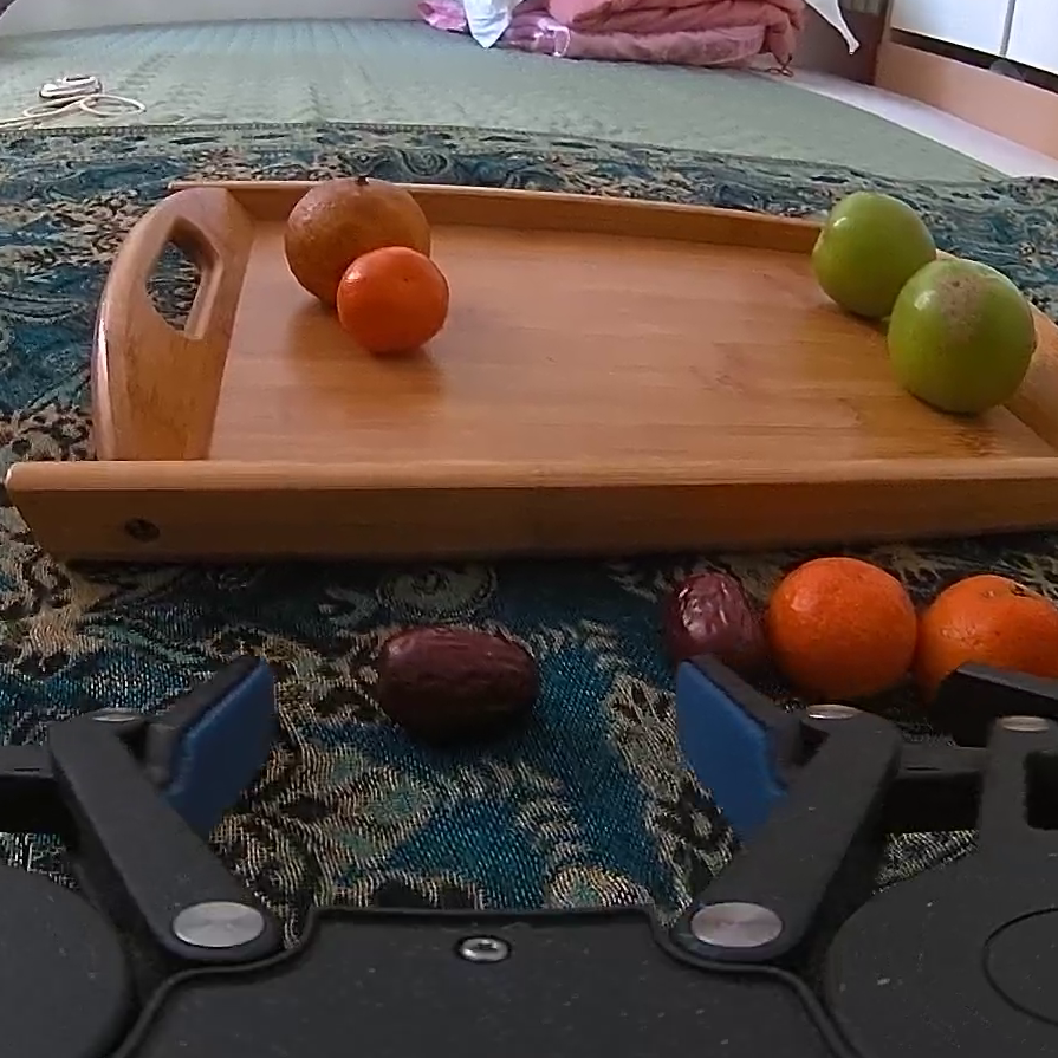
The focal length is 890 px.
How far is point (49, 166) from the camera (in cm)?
50.0
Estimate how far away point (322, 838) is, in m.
0.14
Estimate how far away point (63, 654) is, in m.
0.17
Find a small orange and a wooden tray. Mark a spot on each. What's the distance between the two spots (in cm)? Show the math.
Small orange: pixel (391, 299), depth: about 27.3 cm
Wooden tray: pixel (641, 374), depth: about 29.6 cm
Offset across the image: about 8.5 cm
Depth offset = 29.6 - 27.3 = 2.3 cm
Distance = sqrt(offset across the image^2 + depth offset^2) = sqrt(8.5^2 + 2.3^2) = 8.8 cm
